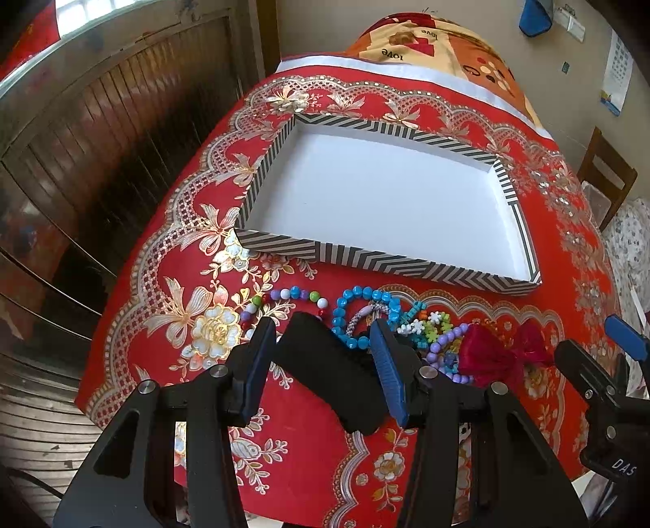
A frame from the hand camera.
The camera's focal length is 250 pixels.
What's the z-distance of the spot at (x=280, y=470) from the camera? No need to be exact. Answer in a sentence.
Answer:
The z-distance from the camera to the spot at (x=280, y=470) is 16 centimeters.
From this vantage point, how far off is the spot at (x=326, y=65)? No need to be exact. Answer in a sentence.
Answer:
The spot at (x=326, y=65) has a depth from the camera of 41 centimeters.
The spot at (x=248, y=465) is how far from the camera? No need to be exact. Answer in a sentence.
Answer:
The spot at (x=248, y=465) appears at a camera distance of 16 centimeters.
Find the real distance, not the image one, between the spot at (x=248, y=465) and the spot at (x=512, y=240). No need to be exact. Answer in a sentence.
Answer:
The spot at (x=248, y=465) and the spot at (x=512, y=240) are 39 centimeters apart.
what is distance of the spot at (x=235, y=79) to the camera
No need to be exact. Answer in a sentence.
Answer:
Judging by eye, the spot at (x=235, y=79) is 55 centimeters from the camera.
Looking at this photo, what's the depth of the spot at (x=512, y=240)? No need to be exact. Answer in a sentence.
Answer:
Relative to the camera, the spot at (x=512, y=240) sits at a depth of 26 centimeters.
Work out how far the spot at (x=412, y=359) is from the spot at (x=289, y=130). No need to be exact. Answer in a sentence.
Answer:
Taking depth into account, the spot at (x=412, y=359) and the spot at (x=289, y=130) are 33 centimeters apart.
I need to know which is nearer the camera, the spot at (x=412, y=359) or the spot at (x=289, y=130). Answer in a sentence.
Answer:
Of the spot at (x=412, y=359) and the spot at (x=289, y=130), the shallower in depth is the spot at (x=412, y=359).
